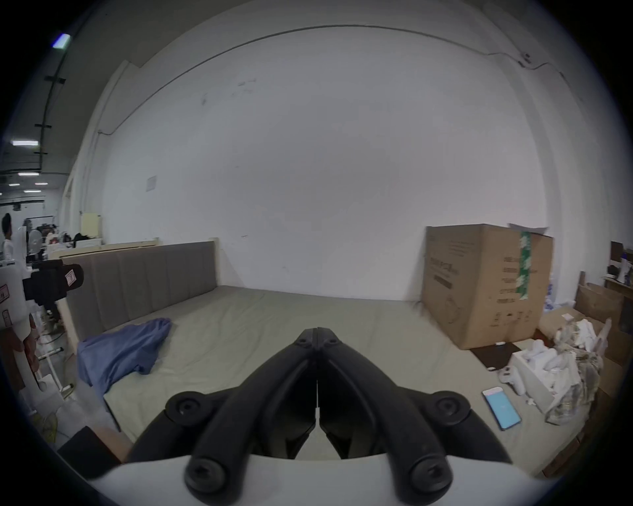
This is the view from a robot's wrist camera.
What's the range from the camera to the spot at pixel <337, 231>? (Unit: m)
1.206 m.
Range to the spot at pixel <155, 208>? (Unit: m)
1.506 m.
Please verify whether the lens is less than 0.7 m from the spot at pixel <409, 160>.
No.
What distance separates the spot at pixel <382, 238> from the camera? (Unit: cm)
115.5 cm.
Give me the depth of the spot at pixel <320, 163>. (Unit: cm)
117.6 cm.
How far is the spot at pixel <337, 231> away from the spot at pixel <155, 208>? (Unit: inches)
76.5 in.
